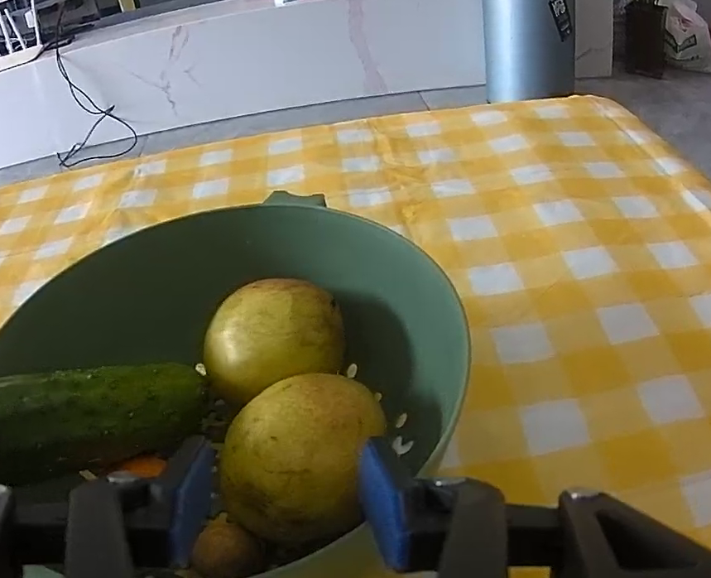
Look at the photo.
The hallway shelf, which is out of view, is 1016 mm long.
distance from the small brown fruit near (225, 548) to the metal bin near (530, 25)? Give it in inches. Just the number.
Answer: 59.1
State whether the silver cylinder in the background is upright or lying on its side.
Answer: upright
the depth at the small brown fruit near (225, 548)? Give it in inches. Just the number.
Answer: 8.0
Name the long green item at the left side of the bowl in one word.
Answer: cucumber
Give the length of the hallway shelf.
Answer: 1016 mm
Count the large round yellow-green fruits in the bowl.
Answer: two
